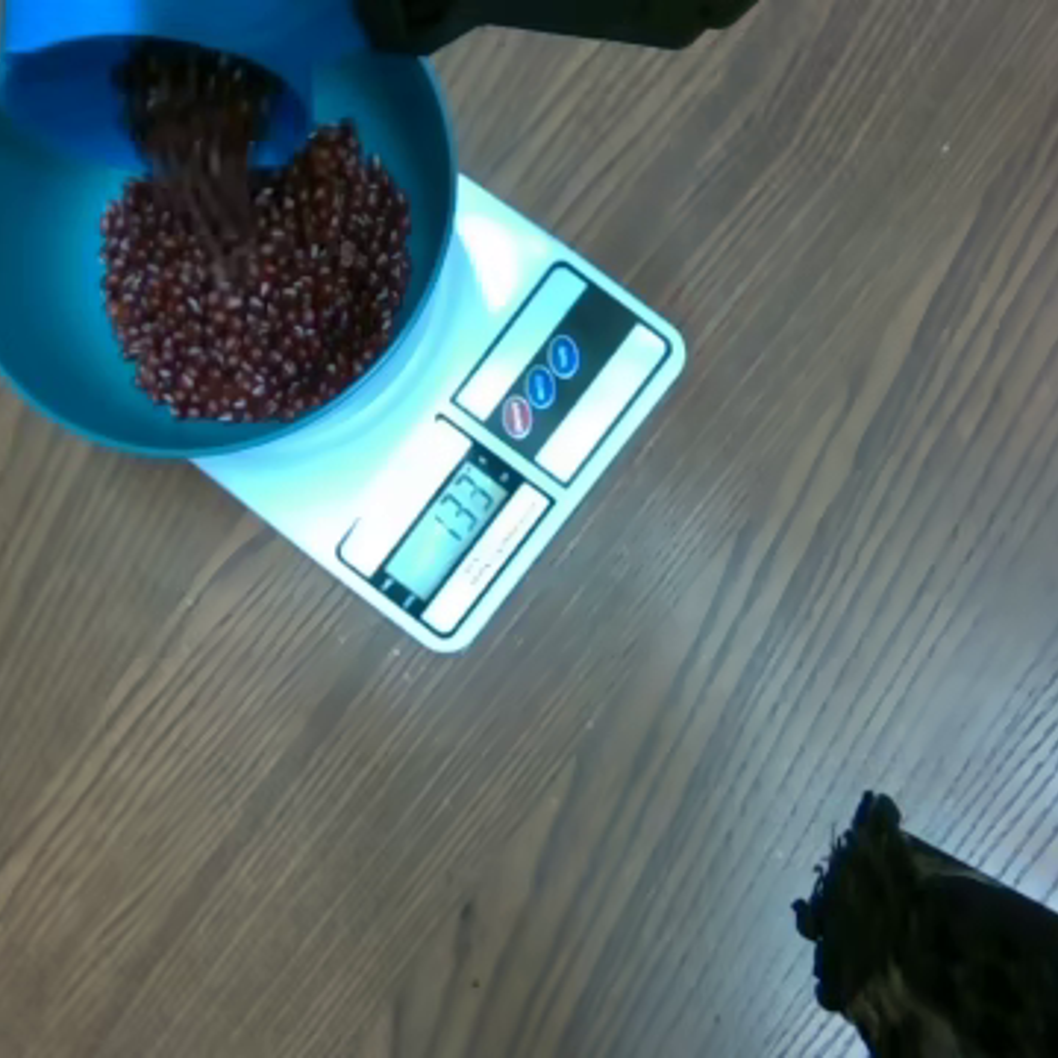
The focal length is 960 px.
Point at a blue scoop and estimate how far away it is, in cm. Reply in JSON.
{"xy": [39, 92], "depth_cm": 26.0}
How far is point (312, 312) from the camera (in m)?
0.336
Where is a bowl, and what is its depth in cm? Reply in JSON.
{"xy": [24, 195], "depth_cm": 33.6}
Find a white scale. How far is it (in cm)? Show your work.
Position in the image: (424, 489)
Opposite edges: (325, 565), (569, 252)
Span in the image = sqrt((569 - 325)**2 + (565 - 252)**2) = 397 px
Real span ~ 15.0 cm
Distance from the camera = focal length * real span / span in the image = 960 * 15.0 / 397 = 36.3 cm
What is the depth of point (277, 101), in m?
0.261
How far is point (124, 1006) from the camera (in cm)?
38.7
